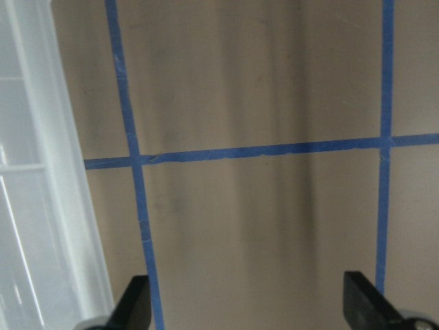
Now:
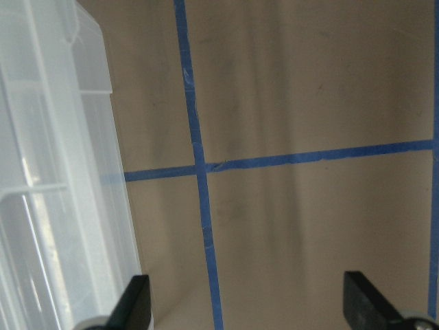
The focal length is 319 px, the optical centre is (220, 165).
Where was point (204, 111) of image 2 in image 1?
[137, 101]
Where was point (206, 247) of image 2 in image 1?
[144, 241]
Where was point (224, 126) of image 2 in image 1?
[159, 117]
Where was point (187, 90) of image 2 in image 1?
[119, 78]
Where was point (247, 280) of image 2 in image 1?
[186, 276]
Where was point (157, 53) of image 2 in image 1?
[86, 38]
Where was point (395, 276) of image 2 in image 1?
[338, 277]
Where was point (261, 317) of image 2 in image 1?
[201, 313]
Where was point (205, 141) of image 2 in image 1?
[139, 132]
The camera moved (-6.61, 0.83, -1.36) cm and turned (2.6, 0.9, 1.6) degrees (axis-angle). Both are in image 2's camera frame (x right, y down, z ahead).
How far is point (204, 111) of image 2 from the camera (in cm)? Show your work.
In image 1: (137, 101)
Lens distortion: small
With the camera's turn undone = (137, 101) rotated by (-2.6, -0.9, -1.6) degrees = (131, 118)
Disparity in x = 131 - 204 = -73 px
Pixels from centre = 131 - 220 = -89 px
Depth = (focal length * move right - pixels from centre * move ahead) / disparity = (319 * (-6.61) - (-89) * (-1.36)) / (-73) = (-2108.59 - 121.04) / (-73) = -2229.63 / (-73) = 30.5 cm
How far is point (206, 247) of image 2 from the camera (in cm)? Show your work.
In image 1: (144, 241)
Lens distortion: small
With the camera's turn undone = (144, 241) rotated by (-2.6, -0.9, -1.6) degrees = (140, 259)
Disparity in x = 140 - 206 = -66 px
Pixels from centre = 140 - 220 = -80 px
Depth = (focal length * move right - pixels from centre * move ahead) / disparity = (319 * (-6.61) - (-80) * (-1.36)) / (-66) = (-2108.59 - 108.8) / (-66) = -2217.39 / (-66) = 33.6 cm
